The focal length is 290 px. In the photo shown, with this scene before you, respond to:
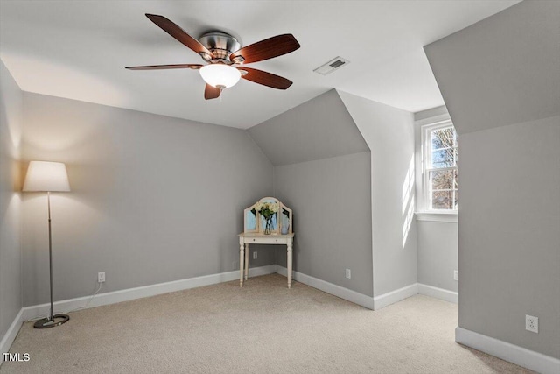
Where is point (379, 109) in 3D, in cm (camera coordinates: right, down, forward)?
(119, -93, 348)

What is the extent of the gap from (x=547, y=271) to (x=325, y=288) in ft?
7.66

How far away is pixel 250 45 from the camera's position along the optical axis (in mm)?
1776

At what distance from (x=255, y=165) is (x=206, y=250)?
155cm

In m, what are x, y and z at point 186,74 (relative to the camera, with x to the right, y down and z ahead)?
(-0.86, -1.03, 2.69)

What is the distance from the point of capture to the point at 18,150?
297cm

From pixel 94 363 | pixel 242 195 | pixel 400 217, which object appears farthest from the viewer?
pixel 242 195

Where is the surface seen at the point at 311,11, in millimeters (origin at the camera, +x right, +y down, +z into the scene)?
(196, -1074, 1786)

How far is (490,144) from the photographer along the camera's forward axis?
2389mm

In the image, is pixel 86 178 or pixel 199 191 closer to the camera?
pixel 86 178

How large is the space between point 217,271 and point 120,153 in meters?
2.10

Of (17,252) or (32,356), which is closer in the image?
(32,356)

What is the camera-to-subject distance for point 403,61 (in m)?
2.45

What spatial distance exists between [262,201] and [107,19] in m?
3.05

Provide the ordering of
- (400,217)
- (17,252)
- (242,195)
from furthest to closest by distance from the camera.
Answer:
1. (242,195)
2. (400,217)
3. (17,252)

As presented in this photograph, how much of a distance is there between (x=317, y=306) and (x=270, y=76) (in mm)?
2538

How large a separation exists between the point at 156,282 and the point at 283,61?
316cm

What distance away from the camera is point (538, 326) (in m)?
2.11

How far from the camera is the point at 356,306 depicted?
337 centimetres

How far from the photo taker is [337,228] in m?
3.78

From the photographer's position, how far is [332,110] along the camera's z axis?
3.30 metres

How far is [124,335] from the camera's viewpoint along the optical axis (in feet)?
8.91
